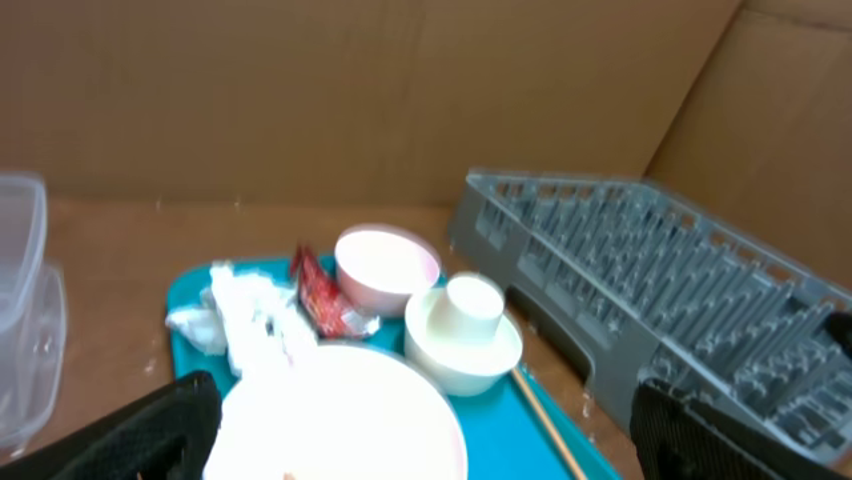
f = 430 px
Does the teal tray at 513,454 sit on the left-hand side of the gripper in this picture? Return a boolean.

False

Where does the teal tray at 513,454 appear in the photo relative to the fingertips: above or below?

Below

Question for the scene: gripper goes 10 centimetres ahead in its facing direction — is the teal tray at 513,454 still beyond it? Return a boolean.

True

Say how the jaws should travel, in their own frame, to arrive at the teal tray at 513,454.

Right by 7.4 centimetres, then down by 25.6 centimetres, then forward by 18.3 centimetres

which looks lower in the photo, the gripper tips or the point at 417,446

The point at 417,446

